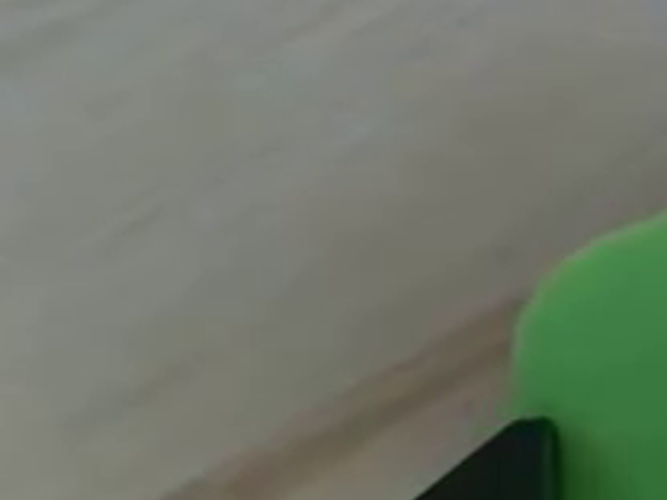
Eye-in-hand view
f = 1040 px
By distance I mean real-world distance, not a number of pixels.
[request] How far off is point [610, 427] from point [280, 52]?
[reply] About 0.053 metres.
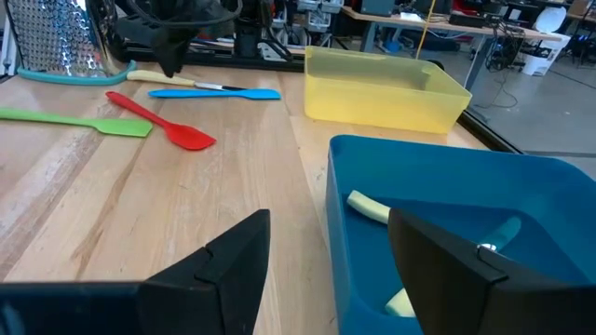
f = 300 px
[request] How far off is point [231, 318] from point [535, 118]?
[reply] About 3.870 metres.
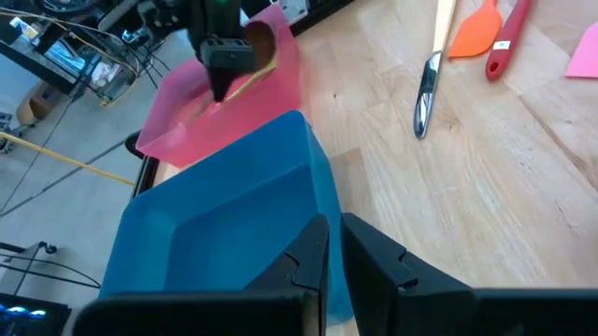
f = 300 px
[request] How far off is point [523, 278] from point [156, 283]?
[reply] About 0.356 metres.
